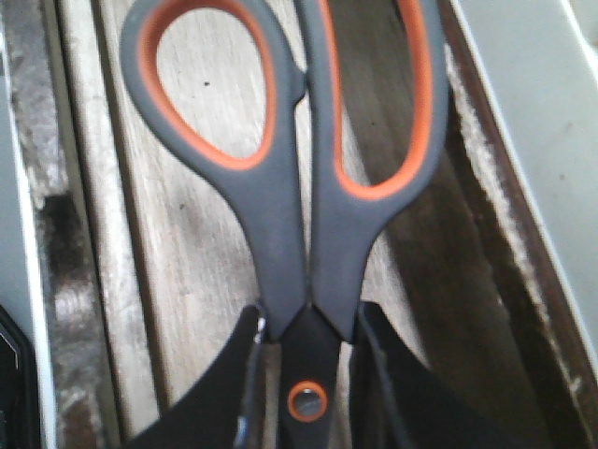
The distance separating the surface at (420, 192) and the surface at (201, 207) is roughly 10.2 centimetres.
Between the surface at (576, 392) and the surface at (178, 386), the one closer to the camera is the surface at (576, 392).
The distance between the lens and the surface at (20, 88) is 10.6 centimetres.
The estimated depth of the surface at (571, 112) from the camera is 10.5 centimetres.
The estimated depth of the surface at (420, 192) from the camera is 9.6 centimetres.
